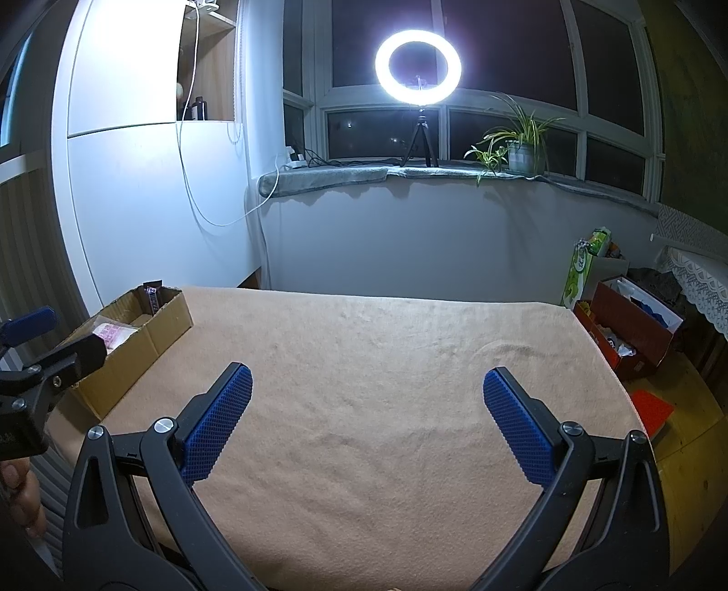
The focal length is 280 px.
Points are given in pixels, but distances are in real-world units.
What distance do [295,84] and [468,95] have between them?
0.946 meters

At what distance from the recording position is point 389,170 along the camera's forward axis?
77.4 cm

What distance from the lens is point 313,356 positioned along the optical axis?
358 mm

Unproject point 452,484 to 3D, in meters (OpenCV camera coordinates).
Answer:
(0.076, 0.170, 0.190)

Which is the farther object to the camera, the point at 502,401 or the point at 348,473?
the point at 348,473

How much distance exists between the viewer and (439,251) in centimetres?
85.3

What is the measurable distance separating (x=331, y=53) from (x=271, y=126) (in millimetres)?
786

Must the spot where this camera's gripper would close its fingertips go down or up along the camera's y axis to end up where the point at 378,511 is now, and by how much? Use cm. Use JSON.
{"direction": "down", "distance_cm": 14.5}

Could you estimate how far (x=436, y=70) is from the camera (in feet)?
2.178

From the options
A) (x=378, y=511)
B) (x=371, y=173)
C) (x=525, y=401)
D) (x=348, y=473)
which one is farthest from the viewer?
(x=371, y=173)

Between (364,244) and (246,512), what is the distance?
0.796 metres

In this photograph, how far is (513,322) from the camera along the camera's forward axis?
40.0cm

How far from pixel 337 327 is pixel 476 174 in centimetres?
62.6

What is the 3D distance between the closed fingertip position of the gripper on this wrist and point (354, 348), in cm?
24.6

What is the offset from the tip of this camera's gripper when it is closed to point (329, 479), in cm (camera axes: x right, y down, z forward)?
(-3.2, 13.2, 7.3)

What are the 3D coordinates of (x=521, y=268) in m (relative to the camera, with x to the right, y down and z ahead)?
(0.525, -0.065, 0.835)

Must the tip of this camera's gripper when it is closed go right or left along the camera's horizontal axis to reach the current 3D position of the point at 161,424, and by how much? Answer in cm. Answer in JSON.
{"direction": "left", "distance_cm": 6.2}

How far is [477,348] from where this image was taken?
35.4 centimetres

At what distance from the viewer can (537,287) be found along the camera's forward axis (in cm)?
85.5

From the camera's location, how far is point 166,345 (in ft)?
1.157

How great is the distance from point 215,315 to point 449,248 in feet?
2.246

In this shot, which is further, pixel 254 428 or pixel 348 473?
pixel 254 428

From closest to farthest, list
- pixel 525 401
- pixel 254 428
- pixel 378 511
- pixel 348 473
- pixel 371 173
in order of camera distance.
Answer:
pixel 525 401
pixel 378 511
pixel 348 473
pixel 254 428
pixel 371 173

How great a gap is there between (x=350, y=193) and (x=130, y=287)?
25.91 inches

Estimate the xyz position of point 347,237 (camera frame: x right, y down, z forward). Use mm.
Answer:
(-55, -159, 883)

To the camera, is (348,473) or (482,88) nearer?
(348,473)

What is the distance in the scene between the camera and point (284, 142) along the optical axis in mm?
1049
